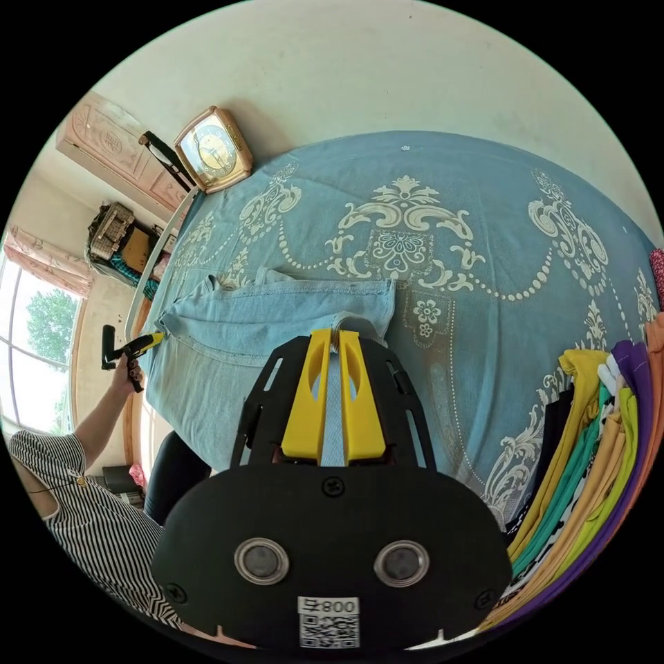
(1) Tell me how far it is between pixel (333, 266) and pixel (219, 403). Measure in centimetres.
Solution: 37.1 cm
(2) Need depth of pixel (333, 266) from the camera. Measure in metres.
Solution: 0.368 m
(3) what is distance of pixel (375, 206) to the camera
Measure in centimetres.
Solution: 36.0 cm
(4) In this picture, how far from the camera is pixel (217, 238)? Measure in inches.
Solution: 23.1 in
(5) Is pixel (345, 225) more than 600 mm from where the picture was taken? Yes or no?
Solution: No
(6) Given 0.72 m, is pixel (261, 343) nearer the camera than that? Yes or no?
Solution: Yes
